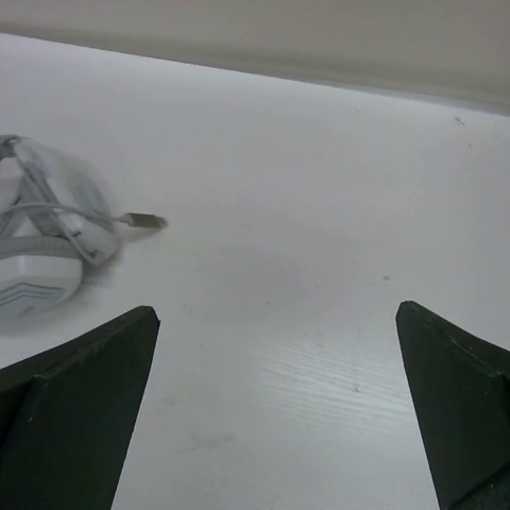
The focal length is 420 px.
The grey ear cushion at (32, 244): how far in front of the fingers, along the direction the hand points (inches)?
6.6 in
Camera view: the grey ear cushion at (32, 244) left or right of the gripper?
left
